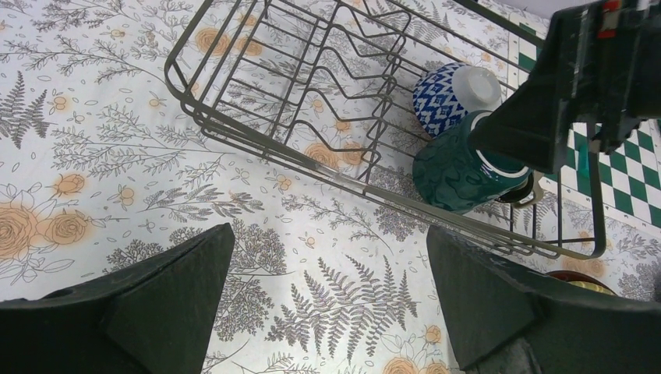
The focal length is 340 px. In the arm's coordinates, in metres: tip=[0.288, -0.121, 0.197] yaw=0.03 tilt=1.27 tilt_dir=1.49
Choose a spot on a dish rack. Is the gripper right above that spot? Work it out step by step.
Dish rack: at (263, 103)
Where the gripper would land: (265, 280)
Offset right in the picture ≈ -0.017 m
Offset up in the picture ≈ 0.192 m
Picture right, in the arm's axes = (cos(yaw), sin(yaw)) = (cos(0.03), sin(0.03)) = (1.000, 0.030)
Picture up, in the arm's axes = (-sin(yaw), cos(yaw)) = (-0.030, 1.000)
Move = offset right × picture right + offset up × picture up = -0.017 × (1.000, 0.030) + 0.192 × (-0.030, 1.000) = (-0.023, 0.191) m
Goal = tip + move = (0.288, -0.121) + (-0.023, 0.191) = (0.265, 0.070) m
Distance to move = √((-0.023)² + 0.191²) = 0.192 m
Lined up (within 0.02 m)? 0.192 ≥ 0.02, so no
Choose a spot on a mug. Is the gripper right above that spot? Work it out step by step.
Mug: at (464, 177)
Where the gripper would land: (265, 280)
Offset right in the picture ≈ 0.165 m
Offset up in the picture ≈ 0.090 m
Picture right, in the arm's axes = (cos(yaw), sin(yaw)) = (cos(0.03), sin(0.03)) = (1.000, 0.030)
Picture up, in the arm's axes = (-sin(yaw), cos(yaw)) = (-0.030, 1.000)
Move = offset right × picture right + offset up × picture up = 0.165 × (1.000, 0.030) + 0.090 × (-0.030, 1.000) = (0.162, 0.095) m
Goal = tip + move = (0.288, -0.121) + (0.162, 0.095) = (0.450, -0.026) m
Distance to move = √(0.162² + 0.095²) = 0.188 m
Lined up (within 0.02 m)? 0.188 ≥ 0.02, so no
